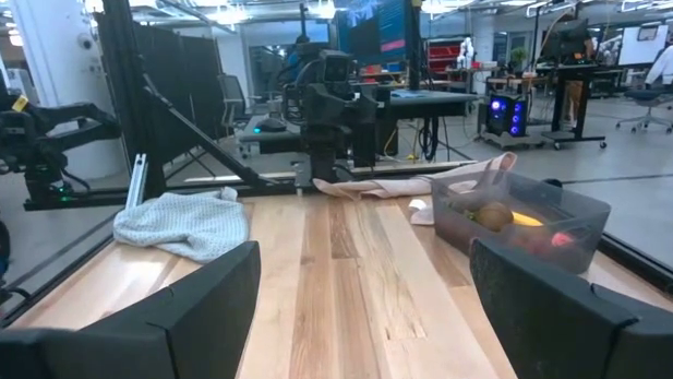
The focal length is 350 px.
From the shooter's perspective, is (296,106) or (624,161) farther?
(624,161)

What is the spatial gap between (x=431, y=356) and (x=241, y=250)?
0.280 metres

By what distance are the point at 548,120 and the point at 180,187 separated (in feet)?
17.360

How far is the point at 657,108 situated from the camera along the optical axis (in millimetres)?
4710

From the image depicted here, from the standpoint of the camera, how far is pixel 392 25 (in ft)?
3.376

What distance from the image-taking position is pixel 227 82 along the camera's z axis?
480.0cm

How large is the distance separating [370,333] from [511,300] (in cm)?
28.8

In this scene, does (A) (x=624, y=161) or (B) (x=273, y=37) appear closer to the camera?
(A) (x=624, y=161)

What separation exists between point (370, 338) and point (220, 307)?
0.979 feet

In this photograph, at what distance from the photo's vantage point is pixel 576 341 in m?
0.066

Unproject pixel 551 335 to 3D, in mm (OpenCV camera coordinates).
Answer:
(44, 30, 72)

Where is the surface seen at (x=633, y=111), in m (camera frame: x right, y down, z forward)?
(4.138, -1.080, 4.955)

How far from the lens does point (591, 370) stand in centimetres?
6.3

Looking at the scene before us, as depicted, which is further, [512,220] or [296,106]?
[296,106]

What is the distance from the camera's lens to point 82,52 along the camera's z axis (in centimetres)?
353.4

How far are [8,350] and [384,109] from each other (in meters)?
0.609

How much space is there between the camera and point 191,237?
53.9cm

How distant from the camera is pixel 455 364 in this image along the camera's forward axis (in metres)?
0.307

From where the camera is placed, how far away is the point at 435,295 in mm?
402

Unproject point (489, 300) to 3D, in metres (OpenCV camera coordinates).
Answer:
(0.041, 0.030, 0.095)

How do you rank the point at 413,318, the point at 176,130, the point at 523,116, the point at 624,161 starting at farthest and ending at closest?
1. the point at 523,116
2. the point at 624,161
3. the point at 176,130
4. the point at 413,318

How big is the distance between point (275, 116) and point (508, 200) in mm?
922

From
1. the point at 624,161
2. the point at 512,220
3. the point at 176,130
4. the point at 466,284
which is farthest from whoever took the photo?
the point at 624,161
